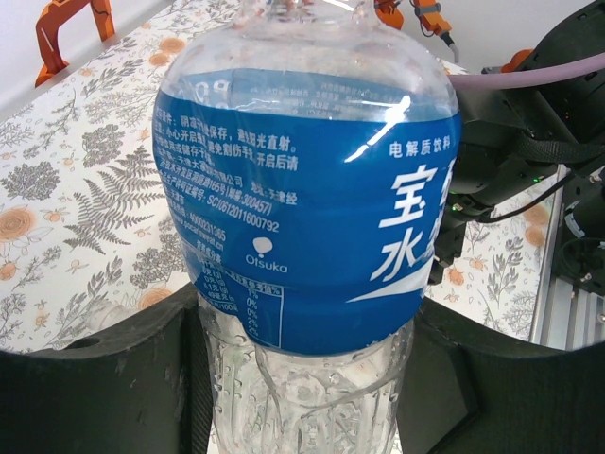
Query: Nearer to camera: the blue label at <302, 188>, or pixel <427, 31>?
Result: Of the blue label at <302, 188> and pixel <427, 31>, the lower depth value goes to the blue label at <302, 188>.
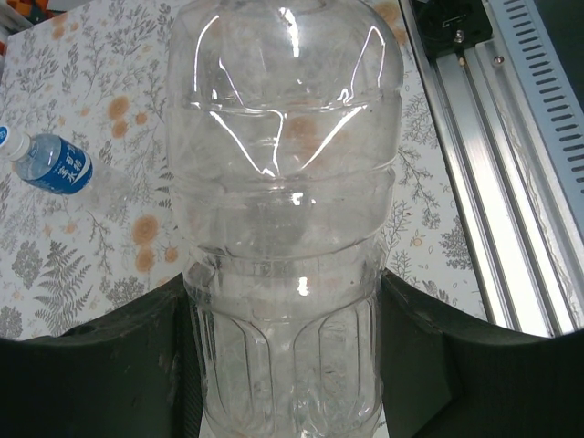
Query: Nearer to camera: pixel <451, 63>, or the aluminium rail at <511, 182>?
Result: Of pixel <451, 63> and the aluminium rail at <511, 182>, the lower depth value goes to the aluminium rail at <511, 182>.
